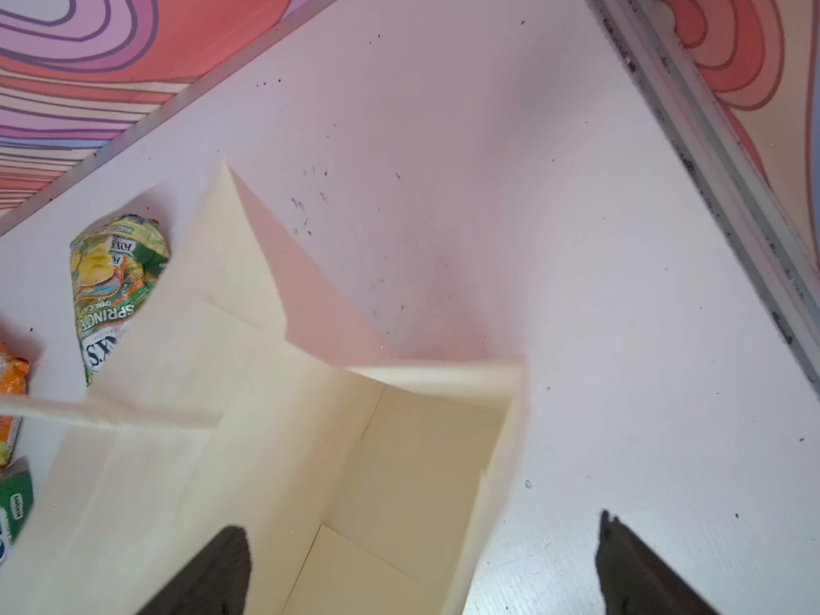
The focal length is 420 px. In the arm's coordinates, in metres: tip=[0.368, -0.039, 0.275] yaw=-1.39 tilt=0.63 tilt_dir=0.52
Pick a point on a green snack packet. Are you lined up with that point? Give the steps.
Green snack packet: pixel (120, 253)
Spot straight below the gripper: (488, 413)
Gap right in the image ≈ -0.335 m
Gap up in the image ≈ 0.137 m
Image right, in the arm's axes = (cos(yaw), sin(yaw)) = (cos(-1.39), sin(-1.39)) = (0.180, -0.984)
Image up, in the arm's axes = (-sin(yaw), cos(yaw)) = (0.984, 0.180)
Move = gap right × image right + gap up × image up = -0.335 × (0.180, -0.984) + 0.137 × (0.984, 0.180) = (0.075, 0.354) m
New position = tip + move = (0.368, -0.039) + (0.075, 0.354) = (0.443, 0.315) m
Distance to move = √(0.075² + 0.354²) = 0.362 m
Lined up (within 0.02 m)? 0.362 ≥ 0.02, so no
